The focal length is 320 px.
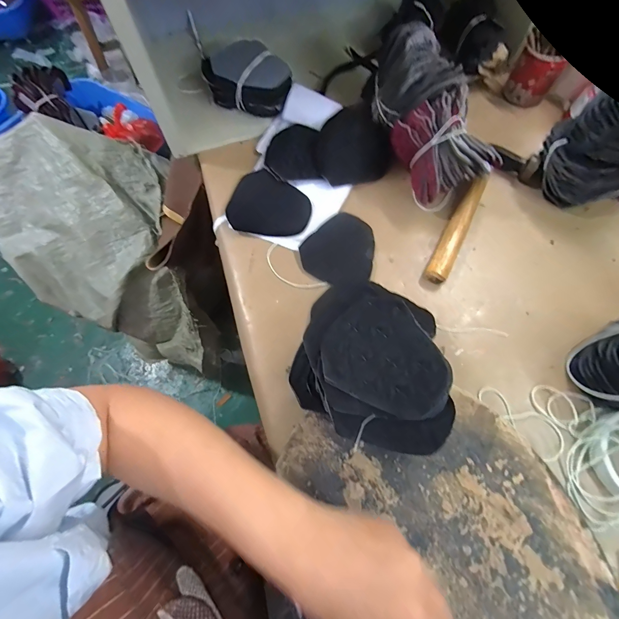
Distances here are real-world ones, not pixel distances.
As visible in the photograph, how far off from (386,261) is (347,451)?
22.9 cm

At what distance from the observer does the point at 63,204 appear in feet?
2.373

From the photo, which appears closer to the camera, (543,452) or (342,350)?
(342,350)

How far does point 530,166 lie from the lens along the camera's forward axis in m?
0.424

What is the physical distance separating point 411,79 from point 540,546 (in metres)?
0.499

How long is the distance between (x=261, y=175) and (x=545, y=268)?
0.389m

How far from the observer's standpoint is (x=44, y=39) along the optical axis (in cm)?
167.3

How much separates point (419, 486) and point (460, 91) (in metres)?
0.429

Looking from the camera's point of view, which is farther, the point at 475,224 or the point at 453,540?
the point at 475,224

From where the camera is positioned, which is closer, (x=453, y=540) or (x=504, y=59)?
(x=453, y=540)

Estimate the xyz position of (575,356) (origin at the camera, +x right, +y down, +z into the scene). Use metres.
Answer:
(0.290, 0.051, 0.349)

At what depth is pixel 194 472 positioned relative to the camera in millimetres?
249

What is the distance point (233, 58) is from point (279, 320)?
0.392m

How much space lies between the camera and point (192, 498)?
24.0cm

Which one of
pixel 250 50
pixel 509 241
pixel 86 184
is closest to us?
pixel 509 241

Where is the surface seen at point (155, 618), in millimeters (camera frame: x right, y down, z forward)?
(-113, 227, 236)

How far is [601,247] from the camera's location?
0.409 meters

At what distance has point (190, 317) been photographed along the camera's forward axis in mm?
738

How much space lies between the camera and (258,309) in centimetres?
39.1

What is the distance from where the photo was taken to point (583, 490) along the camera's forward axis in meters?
0.314

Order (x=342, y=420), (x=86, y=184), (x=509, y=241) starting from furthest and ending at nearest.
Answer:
(x=86, y=184), (x=509, y=241), (x=342, y=420)

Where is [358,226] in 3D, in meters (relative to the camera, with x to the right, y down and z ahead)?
(0.064, -0.109, 0.424)

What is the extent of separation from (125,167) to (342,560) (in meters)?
0.937
